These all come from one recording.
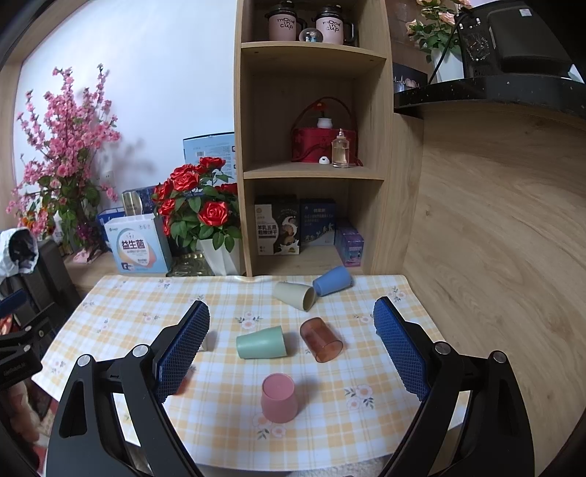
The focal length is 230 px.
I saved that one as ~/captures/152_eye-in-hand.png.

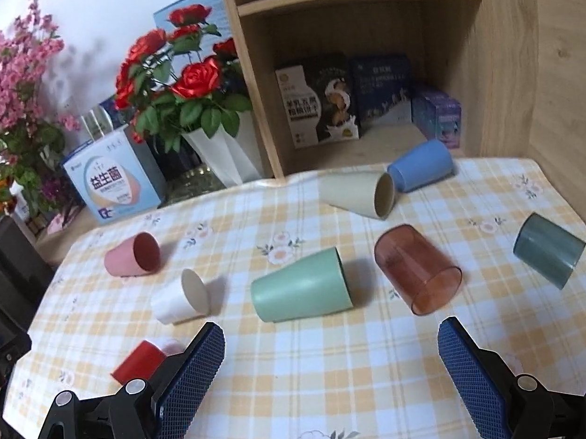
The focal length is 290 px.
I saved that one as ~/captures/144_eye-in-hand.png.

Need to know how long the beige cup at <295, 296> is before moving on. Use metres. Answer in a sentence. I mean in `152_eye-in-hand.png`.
I make the beige cup at <295, 296> about 0.127 metres.
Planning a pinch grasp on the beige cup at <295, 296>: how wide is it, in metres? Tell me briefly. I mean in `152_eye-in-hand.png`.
About 0.066 metres, judging by the image.
